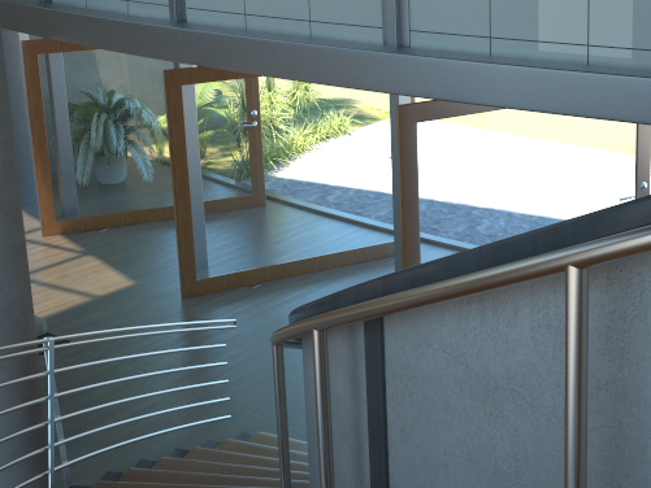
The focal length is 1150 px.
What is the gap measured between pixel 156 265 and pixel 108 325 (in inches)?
55.3

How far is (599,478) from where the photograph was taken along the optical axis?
6.83 feet

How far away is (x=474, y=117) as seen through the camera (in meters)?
8.09

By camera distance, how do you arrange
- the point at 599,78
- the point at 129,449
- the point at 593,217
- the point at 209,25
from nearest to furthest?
1. the point at 593,217
2. the point at 599,78
3. the point at 129,449
4. the point at 209,25

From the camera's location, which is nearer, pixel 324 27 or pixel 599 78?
pixel 599 78

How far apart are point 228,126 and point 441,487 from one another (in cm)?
744

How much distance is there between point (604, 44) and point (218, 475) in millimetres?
3595

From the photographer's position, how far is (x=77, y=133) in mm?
11742

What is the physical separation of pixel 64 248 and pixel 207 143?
2.50 metres

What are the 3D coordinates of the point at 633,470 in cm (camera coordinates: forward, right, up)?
(200, 54, -39)

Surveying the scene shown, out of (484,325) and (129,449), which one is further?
(129,449)

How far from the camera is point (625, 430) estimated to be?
1991mm

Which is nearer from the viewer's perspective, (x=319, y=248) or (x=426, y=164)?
(x=426, y=164)

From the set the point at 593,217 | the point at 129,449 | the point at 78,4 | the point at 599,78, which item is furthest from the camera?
the point at 78,4

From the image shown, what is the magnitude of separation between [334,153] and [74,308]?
2553mm

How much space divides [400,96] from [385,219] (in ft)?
7.98

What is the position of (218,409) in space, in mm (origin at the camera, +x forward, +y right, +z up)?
(8065, -709, -1114)

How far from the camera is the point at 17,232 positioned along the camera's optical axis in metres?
5.28

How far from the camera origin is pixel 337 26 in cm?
870

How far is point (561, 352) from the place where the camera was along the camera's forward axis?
2097 millimetres

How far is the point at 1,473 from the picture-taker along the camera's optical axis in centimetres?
551

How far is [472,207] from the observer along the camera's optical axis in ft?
27.2

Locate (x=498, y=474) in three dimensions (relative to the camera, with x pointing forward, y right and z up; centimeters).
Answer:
(237, 35, -47)
